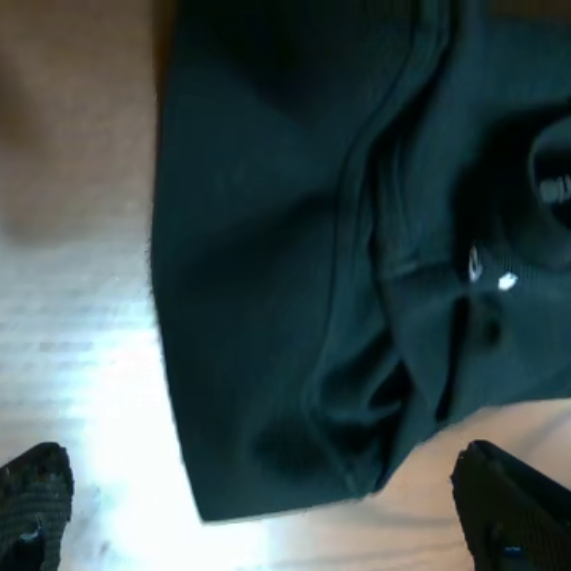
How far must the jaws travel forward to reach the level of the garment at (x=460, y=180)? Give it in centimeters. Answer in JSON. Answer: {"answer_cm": 10}
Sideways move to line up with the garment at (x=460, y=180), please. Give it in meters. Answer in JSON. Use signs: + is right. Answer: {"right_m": 0.07}
